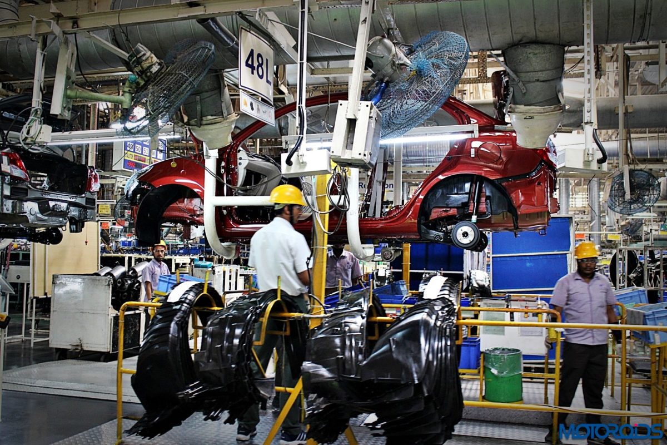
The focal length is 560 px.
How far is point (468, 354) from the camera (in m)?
5.461
